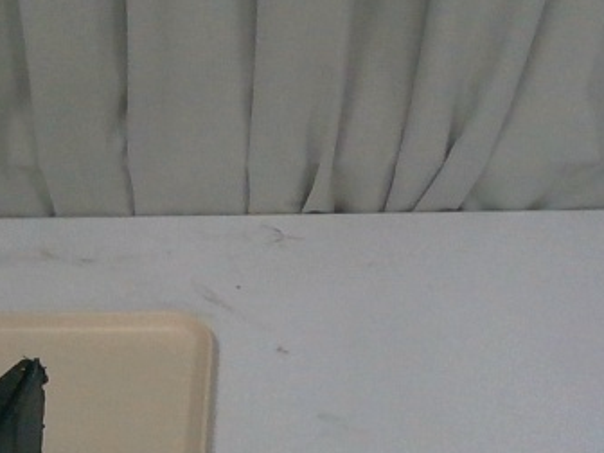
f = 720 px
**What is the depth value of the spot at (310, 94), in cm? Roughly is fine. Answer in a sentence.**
Looking through the camera, the spot at (310, 94) is about 54cm away.

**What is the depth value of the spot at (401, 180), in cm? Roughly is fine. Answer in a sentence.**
Looking through the camera, the spot at (401, 180) is about 61cm away.

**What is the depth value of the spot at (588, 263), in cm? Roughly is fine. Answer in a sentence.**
Looking through the camera, the spot at (588, 263) is about 59cm away.

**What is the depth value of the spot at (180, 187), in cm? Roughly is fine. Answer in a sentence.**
Looking through the camera, the spot at (180, 187) is about 60cm away.

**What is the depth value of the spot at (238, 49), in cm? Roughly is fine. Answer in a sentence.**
Looking through the camera, the spot at (238, 49) is about 52cm away.

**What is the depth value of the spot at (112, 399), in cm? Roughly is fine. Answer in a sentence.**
Looking through the camera, the spot at (112, 399) is about 44cm away.

